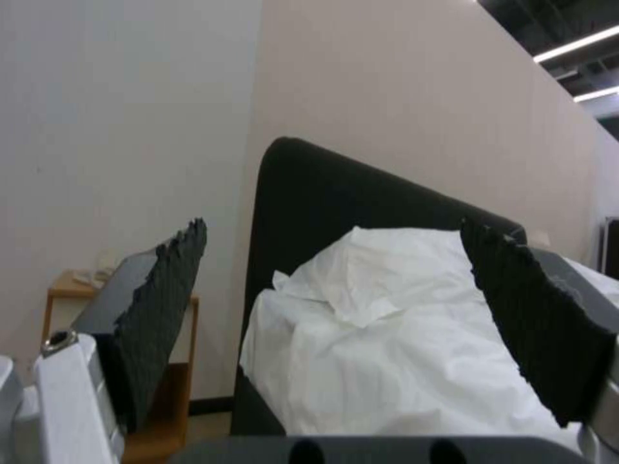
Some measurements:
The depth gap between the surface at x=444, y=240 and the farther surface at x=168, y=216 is 450 mm.
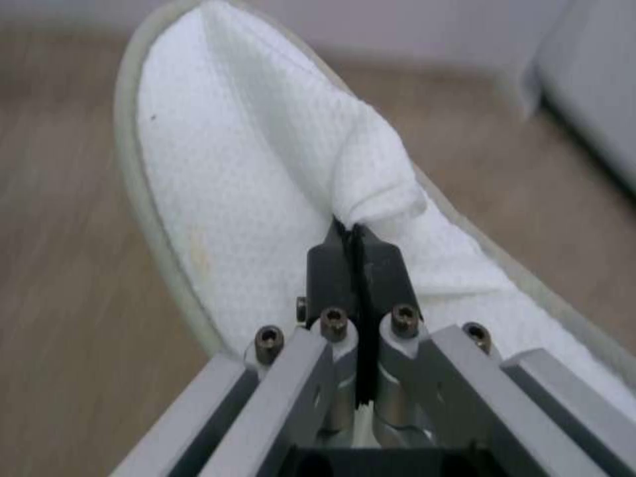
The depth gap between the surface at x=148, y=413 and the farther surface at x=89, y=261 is 61 mm.
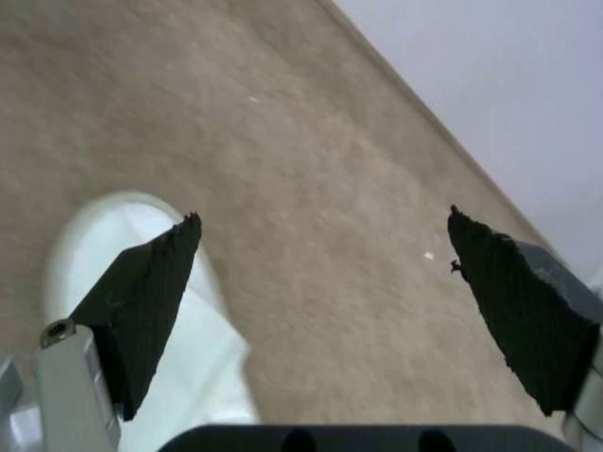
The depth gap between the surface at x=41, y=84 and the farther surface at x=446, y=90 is 299 mm.
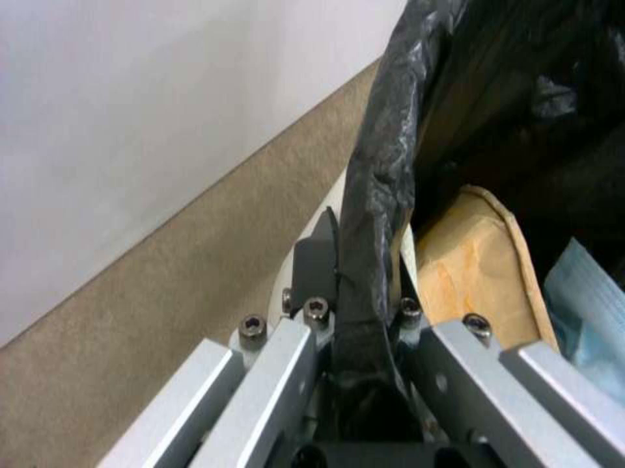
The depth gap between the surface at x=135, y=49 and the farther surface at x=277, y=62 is 137 mm.
